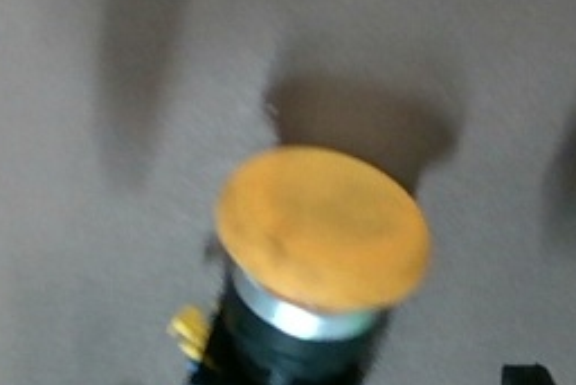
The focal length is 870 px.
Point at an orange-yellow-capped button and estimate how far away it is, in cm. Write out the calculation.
Location: (311, 219)
Edges: (217, 228), (426, 228)
Span in pixels = 426 - 217 = 209 px
Actual span ~ 3.8 cm
Distance from the camera = focal length * actual span / span in pixels = 870 * 3.8 / 209 = 15.8 cm
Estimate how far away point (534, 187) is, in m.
0.170
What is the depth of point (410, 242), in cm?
15.5
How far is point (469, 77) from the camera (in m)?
0.163
